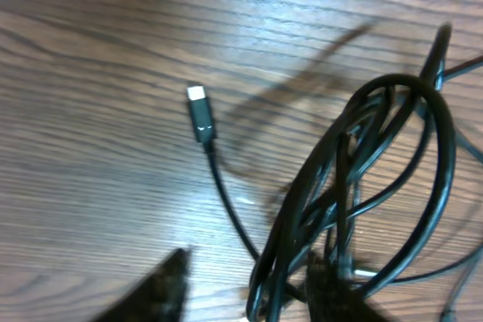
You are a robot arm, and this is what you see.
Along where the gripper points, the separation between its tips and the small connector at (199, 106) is 8 centimetres.
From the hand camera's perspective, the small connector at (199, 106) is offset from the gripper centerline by 3 centimetres up.
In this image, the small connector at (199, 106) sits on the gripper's left.
